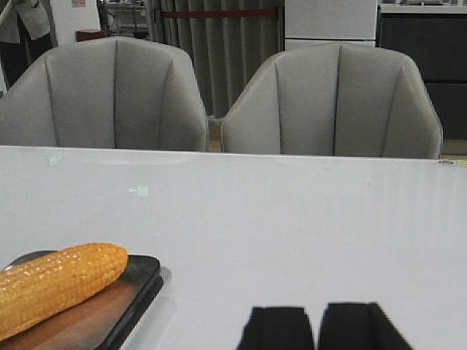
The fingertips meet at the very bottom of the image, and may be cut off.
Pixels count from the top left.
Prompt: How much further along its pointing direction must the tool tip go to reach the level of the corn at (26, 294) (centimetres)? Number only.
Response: 21.2

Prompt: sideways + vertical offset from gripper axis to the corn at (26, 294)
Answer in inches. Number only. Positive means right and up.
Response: -8.0, -4.4

